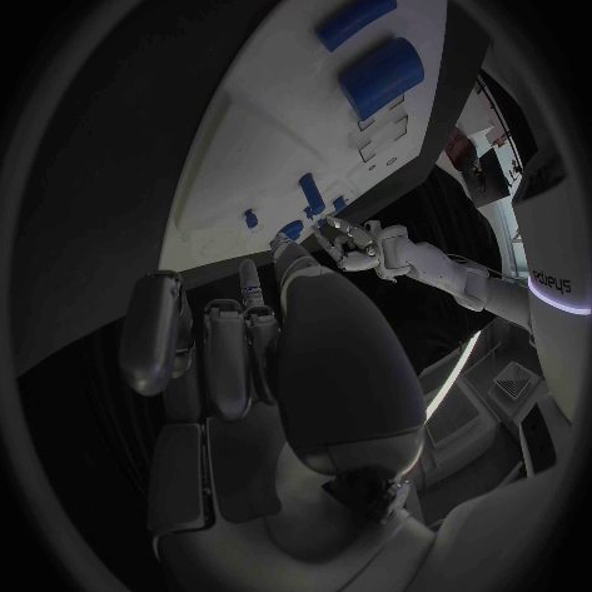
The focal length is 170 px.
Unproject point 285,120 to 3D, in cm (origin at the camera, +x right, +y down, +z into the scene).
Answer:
(-0.8, -11.4, 10.8)

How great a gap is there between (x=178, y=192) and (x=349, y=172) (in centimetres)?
24.0

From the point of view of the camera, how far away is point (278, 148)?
4.64 inches

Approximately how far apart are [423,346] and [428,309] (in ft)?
0.729

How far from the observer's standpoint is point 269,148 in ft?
0.372

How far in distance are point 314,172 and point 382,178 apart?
256 millimetres

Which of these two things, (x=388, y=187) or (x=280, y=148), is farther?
(x=388, y=187)

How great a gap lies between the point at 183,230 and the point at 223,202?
0.045 meters

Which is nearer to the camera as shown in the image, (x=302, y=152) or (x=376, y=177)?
(x=302, y=152)

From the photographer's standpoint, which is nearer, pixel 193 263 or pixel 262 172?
pixel 262 172

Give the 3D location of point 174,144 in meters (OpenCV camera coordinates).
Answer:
(-0.084, -0.085, 0.080)

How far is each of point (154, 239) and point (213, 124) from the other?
5.01 inches

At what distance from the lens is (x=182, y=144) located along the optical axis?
0.084 m

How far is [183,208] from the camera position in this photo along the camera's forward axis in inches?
4.47

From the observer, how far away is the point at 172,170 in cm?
9.6

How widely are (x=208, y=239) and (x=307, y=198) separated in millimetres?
137

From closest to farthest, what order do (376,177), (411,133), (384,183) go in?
(411,133) → (376,177) → (384,183)

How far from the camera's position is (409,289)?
3.377 ft

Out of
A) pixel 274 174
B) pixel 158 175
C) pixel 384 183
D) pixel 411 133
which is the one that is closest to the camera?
pixel 158 175

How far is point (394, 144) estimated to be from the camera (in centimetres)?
19.3

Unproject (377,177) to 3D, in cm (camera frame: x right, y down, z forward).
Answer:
(17.5, -20.4, 30.2)

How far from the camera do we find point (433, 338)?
3.347 feet

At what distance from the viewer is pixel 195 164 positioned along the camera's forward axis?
0.307 feet
